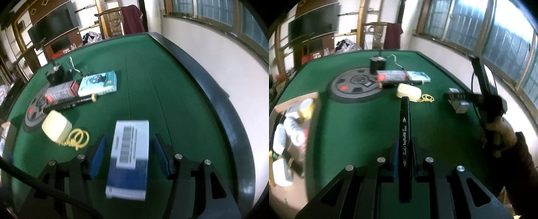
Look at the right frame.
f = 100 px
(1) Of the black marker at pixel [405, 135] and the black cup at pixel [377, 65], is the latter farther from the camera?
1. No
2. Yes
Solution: 2.
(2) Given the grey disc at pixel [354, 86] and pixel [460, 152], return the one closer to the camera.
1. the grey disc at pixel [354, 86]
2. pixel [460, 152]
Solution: 2.
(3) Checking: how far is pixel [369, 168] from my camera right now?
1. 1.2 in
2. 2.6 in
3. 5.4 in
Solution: 2.
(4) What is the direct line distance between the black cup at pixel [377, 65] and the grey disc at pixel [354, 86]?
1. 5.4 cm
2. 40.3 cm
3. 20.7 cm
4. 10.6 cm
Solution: 4.
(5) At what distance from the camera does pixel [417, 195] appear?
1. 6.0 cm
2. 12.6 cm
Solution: 2.
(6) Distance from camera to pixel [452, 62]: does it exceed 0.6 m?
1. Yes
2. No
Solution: 1.
